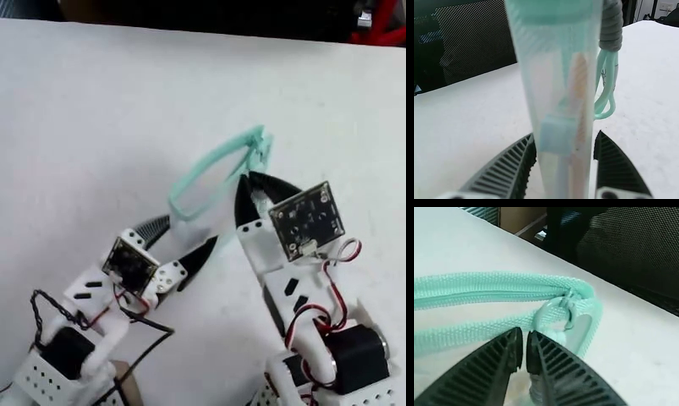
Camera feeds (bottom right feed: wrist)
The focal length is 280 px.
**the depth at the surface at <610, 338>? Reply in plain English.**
The surface at <610, 338> appears at a camera distance of 42.5 centimetres.

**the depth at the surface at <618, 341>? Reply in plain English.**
The surface at <618, 341> appears at a camera distance of 42.4 centimetres.

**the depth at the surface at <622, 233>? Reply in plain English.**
The surface at <622, 233> appears at a camera distance of 59.8 centimetres.

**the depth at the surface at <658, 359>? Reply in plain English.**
The surface at <658, 359> appears at a camera distance of 41.8 centimetres.

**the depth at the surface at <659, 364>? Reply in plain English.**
The surface at <659, 364> appears at a camera distance of 41.3 centimetres.

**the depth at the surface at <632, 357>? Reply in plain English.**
The surface at <632, 357> appears at a camera distance of 41.0 centimetres.

